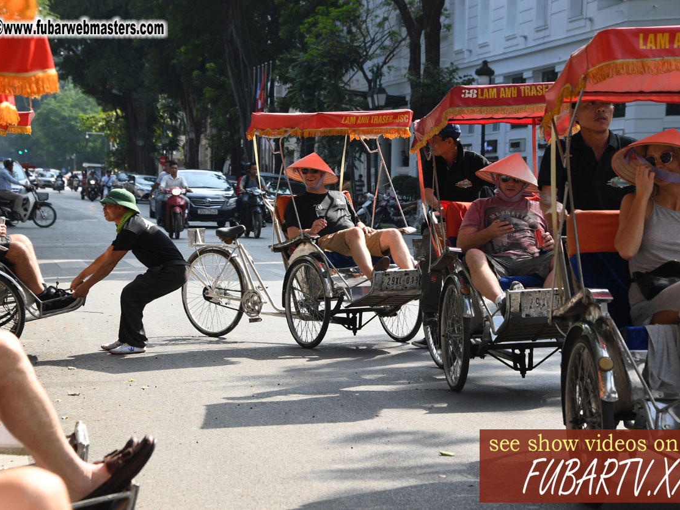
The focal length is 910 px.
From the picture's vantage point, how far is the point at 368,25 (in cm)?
3678

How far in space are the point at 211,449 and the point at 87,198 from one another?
5238cm

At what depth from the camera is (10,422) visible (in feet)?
10.7

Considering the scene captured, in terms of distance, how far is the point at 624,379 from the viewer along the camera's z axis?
396cm

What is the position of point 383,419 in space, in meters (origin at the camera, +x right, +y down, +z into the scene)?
(0.27, 1.04, 5.77)

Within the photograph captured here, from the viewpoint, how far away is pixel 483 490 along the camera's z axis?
14.3ft

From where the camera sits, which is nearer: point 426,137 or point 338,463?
point 338,463

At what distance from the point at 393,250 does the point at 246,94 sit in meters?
26.6

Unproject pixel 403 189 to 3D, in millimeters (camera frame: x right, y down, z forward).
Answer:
(2113, -2194, 30342)

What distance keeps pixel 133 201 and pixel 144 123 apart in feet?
168

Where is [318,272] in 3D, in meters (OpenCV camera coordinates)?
(-0.19, 0.15, 8.26)

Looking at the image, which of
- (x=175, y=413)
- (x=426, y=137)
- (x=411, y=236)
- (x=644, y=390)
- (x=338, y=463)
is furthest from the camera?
(x=411, y=236)

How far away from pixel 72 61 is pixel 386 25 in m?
24.5

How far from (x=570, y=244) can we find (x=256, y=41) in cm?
3572

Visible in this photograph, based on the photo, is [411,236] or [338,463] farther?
[411,236]

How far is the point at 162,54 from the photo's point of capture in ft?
149

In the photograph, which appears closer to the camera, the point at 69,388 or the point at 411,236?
the point at 69,388

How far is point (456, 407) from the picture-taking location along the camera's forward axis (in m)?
6.13

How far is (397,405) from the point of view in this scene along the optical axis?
20.3 feet

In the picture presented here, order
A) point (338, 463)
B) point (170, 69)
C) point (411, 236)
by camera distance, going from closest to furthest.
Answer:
point (338, 463) < point (411, 236) < point (170, 69)

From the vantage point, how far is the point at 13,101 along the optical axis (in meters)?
8.46

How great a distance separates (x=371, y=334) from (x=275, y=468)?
15.5 ft

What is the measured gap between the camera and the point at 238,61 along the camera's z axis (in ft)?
113
